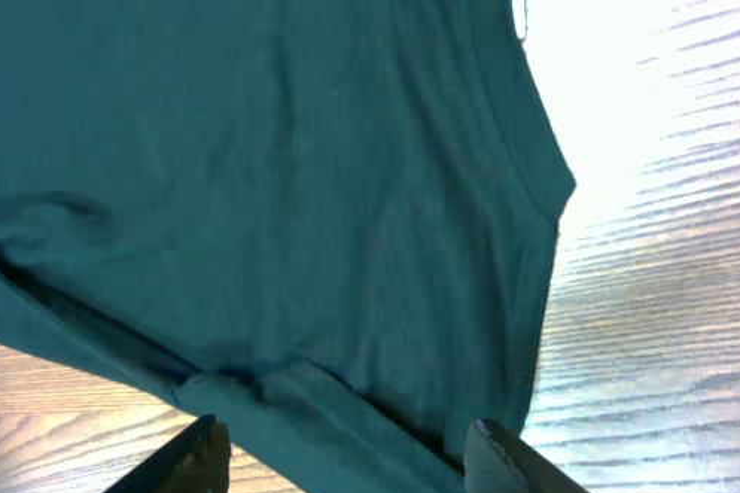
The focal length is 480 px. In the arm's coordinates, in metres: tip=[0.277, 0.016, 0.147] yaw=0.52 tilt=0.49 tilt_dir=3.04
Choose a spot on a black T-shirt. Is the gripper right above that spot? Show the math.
Black T-shirt: at (219, 195)
Spot straight below the gripper: (474, 293)
Gap right in the image: about -0.154 m
Gap up in the image: about 0.045 m
Image right, in the arm's axes = (cos(yaw), sin(yaw)) = (cos(0.52), sin(0.52)) = (0.868, 0.497)
Image up, in the arm's axes = (-sin(yaw), cos(yaw)) = (-0.497, 0.868)
Move = gap right * image right + gap up * image up = -0.154 * (0.868, 0.497) + 0.045 * (-0.497, 0.868) = (-0.156, -0.037) m
New position = tip + move = (0.277, 0.016) + (-0.156, -0.037) = (0.121, -0.021) m
Distance to move = sqrt((-0.156)^2 + (-0.037)^2) = 0.160 m
Lined up (within 0.02 m)? 0.160 >= 0.02, so no
